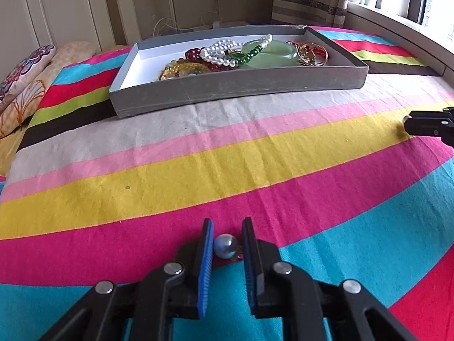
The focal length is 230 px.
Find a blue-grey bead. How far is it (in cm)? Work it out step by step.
Pixel: (225, 245)
Edge pixels: (226, 233), (226, 259)
Size in pixels = 259 − 233 = 26 px
Real size ≈ 1.4 cm
Distance = focal length × real size ÷ size in pixels = 230 × 1.4 ÷ 26 = 12.4 cm
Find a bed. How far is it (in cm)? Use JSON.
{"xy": [265, 163], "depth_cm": 16.3}
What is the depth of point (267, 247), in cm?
9.1
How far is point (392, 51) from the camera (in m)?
0.366
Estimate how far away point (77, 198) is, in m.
0.150
